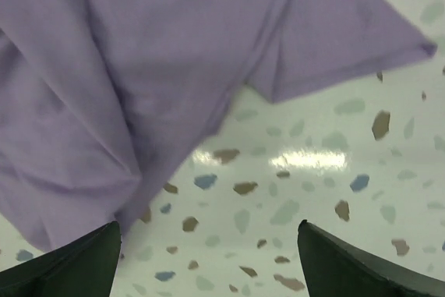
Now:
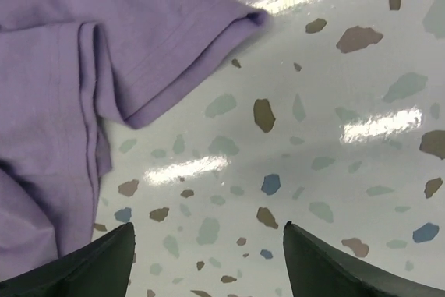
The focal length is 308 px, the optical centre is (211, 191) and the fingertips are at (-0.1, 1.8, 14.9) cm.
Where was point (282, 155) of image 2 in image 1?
[379, 161]
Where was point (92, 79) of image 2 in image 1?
[263, 43]
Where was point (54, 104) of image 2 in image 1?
[219, 54]
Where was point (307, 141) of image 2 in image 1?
[403, 155]
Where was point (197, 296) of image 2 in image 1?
[243, 272]
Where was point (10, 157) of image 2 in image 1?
[134, 89]
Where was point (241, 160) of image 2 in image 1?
[345, 157]
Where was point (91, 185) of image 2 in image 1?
[193, 143]
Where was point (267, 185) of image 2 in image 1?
[356, 183]
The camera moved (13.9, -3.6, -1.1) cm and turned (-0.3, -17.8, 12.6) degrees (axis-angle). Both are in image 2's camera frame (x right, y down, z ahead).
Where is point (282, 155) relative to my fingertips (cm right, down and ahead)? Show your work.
Same point in image 1: (379, 161)
Lens distortion: small
With the camera's turn undone = (379, 161) rotated by (0.3, 17.8, -12.6) degrees = (518, 93)
Disparity in x = 518 - 282 = 236 px
Pixels from centre = 518 - 211 = 307 px
Depth = (focal length · move right - pixels from centre · move ahead) / disparity = (308 · 13.9 - 307 · (-1.1)) / 236 = (4281.2 - (-337.7)) / 236 = 4618.9 / 236 = 19.6 cm
Right of the camera = (x - centre x) · depth / focal length = (282 - 211) · 19.6 / 308 = 4.5 cm
Down from the camera = (y - centre y) · depth / focal length = (155 - 191) · 19.6 / 308 = -2.3 cm
Offset = (right, down, depth) - fingertips = (4.5, -2.3, 19.6) - (-0.1, 1.8, 14.9) = (4.6, -4.1, 4.7) cm
Between the fingers? no
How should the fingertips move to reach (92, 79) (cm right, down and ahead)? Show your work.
Same point in image 1: (263, 43)
Lens distortion: small
With the camera's turn undone = (263, 43) rotated by (0.3, 17.8, -12.6) degrees = (331, 8)
Disparity in x = 331 - 92 = 239 px
Pixels from centre = 331 - 211 = 120 px
Depth = (focal length · move right - pixels from centre · move ahead) / disparity = (308 · 13.9 - 120 · (-1.1)) / 239 = (4281.2 - (-132)) / 239 = 4413.2 / 239 = 18.5 cm
Right of the camera = (x - centre x) · depth / focal length = (92 - 211) · 18.5 / 308 = -7.1 cm
Down from the camera = (y - centre y) · depth / focal length = (79 - 191) · 18.5 / 308 = -6.7 cm
Offset = (right, down, depth) - fingertips = (-7.1, -6.7, 18.5) - (-0.1, 1.8, 14.9) = (-7.0, -8.5, 3.6) cm
Between the fingers? no
